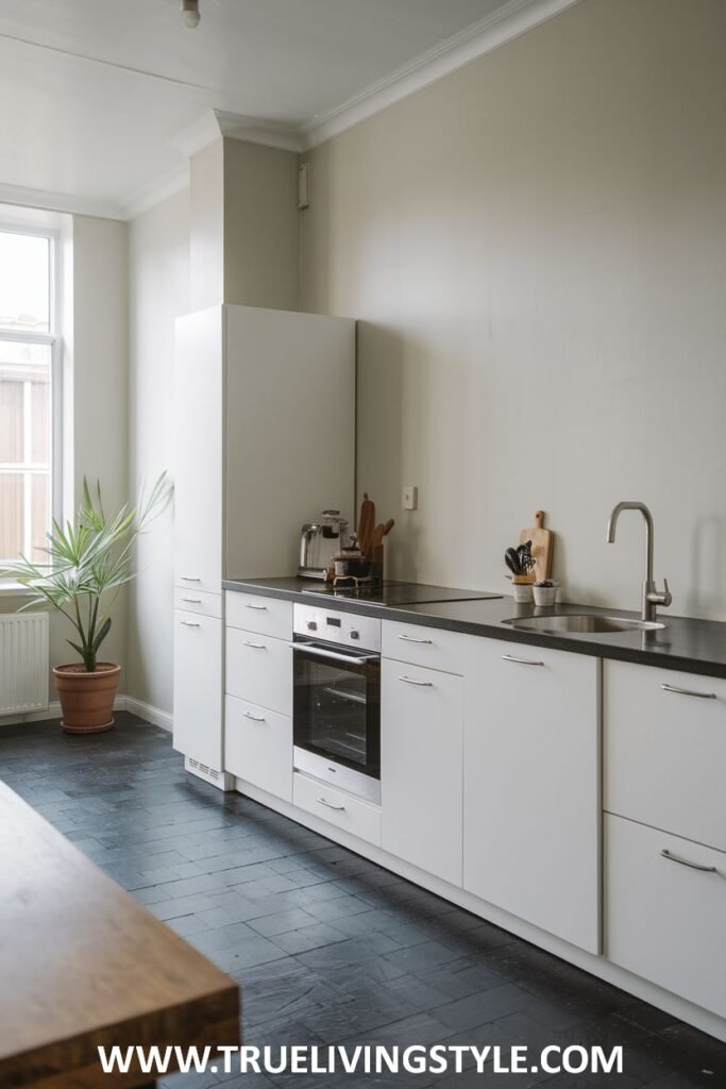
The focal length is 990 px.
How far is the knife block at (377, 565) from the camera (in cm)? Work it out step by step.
Edges: (377, 544), (377, 586)
Actual size ~ 16.7 cm
Size in pixels = 586 - 544 = 42 px
Distance = focal length * actual size / size in pixels = 990 * 16.7 / 42 = 393.6 cm
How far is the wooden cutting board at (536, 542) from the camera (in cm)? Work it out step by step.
Edges: (542, 511), (537, 583)
Actual size ~ 24.1 cm
Size in pixels = sqrt((542 - 537)**2 + (583 - 511)**2) = 72 px
Distance = focal length * actual size / size in pixels = 990 * 24.1 / 72 = 331.4 cm
